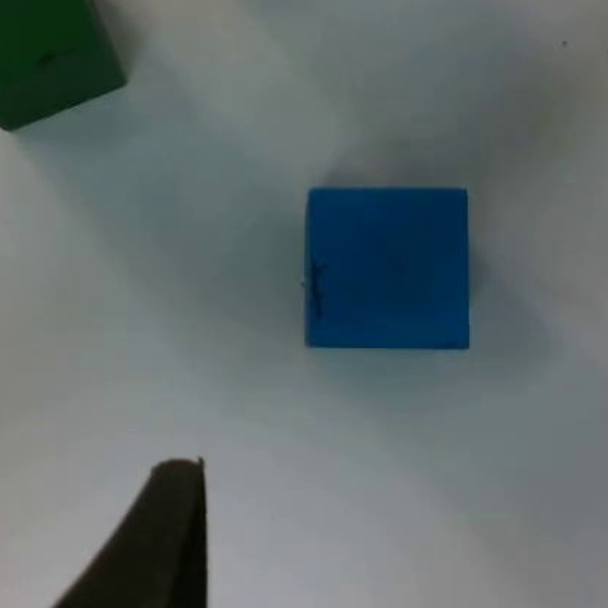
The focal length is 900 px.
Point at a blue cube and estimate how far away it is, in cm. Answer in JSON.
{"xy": [387, 250], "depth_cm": 27.3}
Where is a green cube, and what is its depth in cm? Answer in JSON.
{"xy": [30, 53], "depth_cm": 28.6}
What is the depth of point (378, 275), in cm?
27.2
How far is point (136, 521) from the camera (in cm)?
9.8
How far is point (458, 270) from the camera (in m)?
0.271
